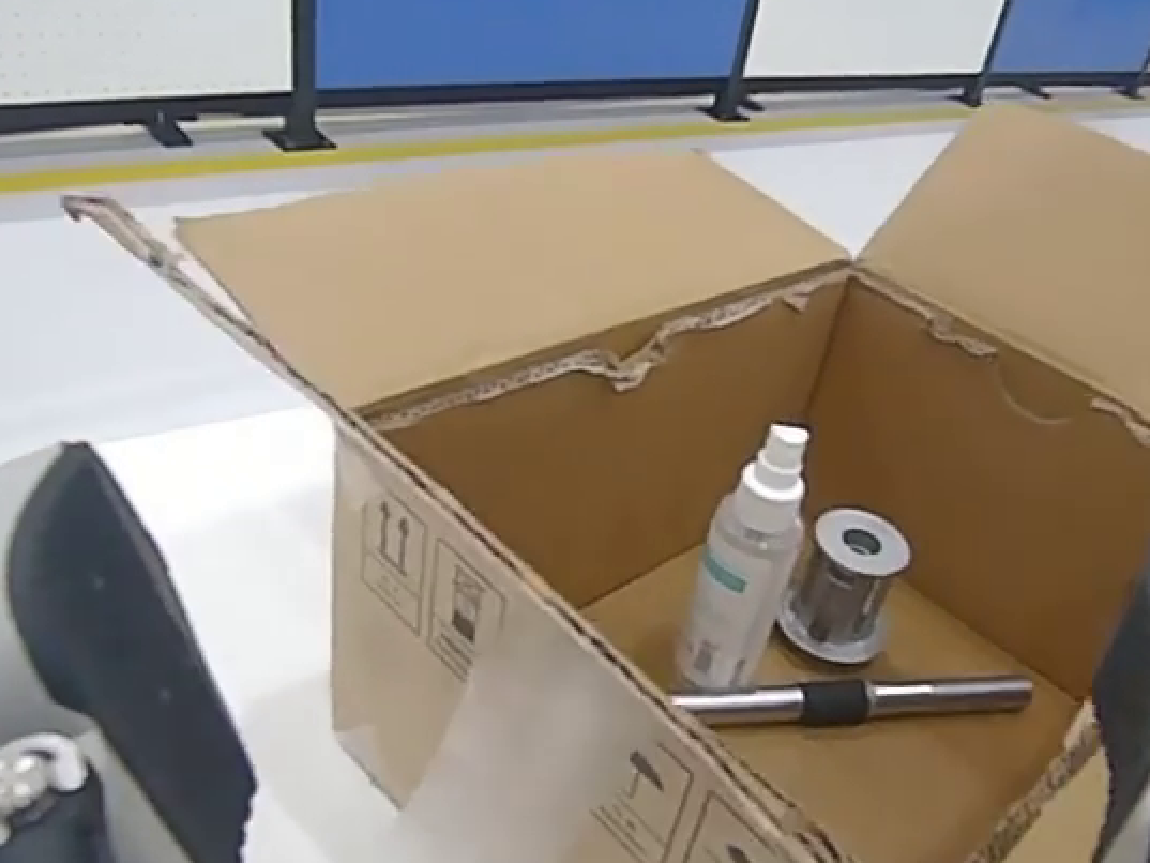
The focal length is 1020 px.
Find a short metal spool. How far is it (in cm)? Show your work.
Pixel: (853, 587)
Edge pixels: (821, 662), (868, 511)
Apparent span = sqrt((868 - 821)**2 + (662 - 511)**2) = 158 px
Real span ~ 7.7 cm
Distance = focal length * real span / apparent span = 1020 * 7.7 / 158 = 49.7 cm
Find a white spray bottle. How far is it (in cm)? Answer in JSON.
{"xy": [739, 555], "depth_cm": 44.2}
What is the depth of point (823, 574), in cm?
48.2
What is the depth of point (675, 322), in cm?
45.8
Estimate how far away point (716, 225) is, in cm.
52.2
